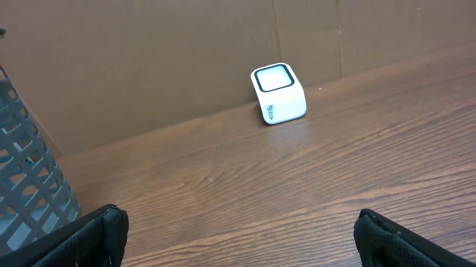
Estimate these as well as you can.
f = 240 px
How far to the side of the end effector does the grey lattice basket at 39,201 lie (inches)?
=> left 8.9 inches
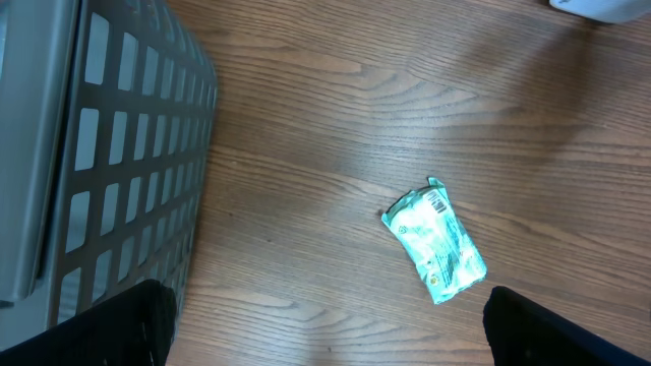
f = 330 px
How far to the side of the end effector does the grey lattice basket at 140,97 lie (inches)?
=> left 3.9 inches
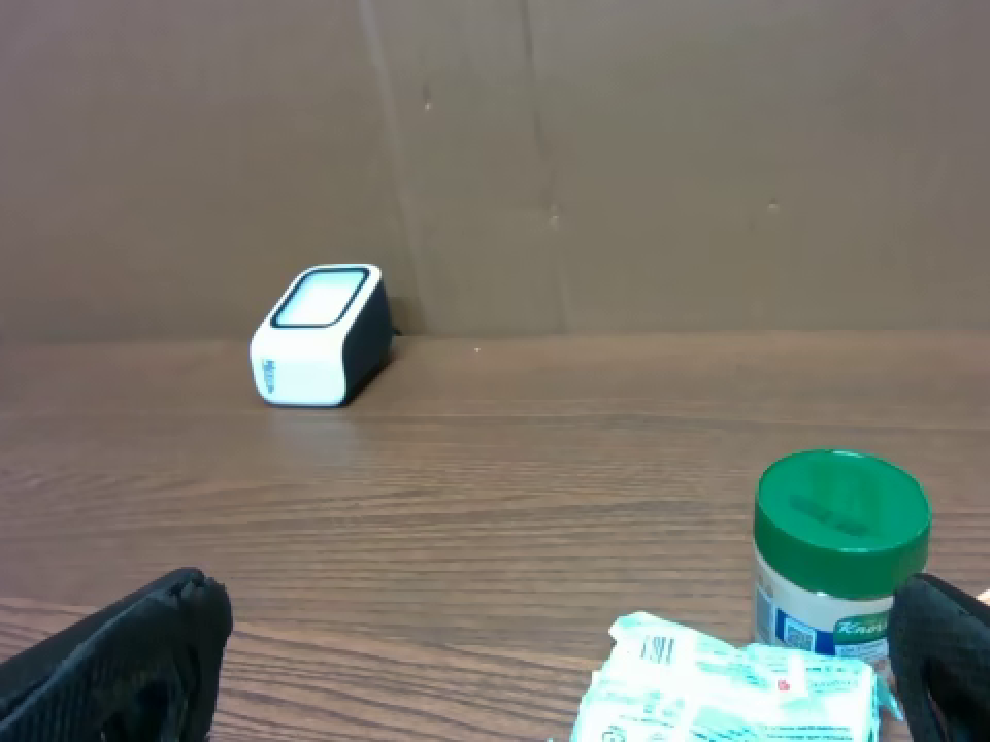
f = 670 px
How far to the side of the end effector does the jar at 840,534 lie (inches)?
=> right 3.8 inches
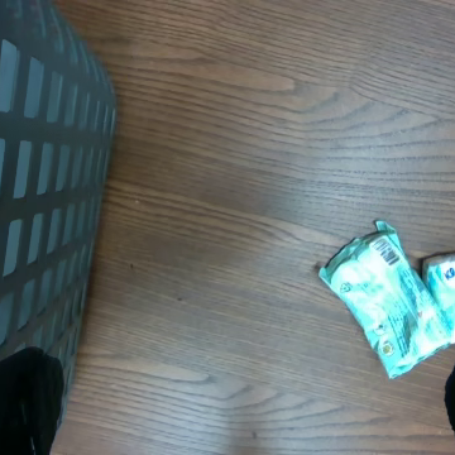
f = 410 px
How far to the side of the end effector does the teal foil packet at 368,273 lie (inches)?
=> right 4.0 inches
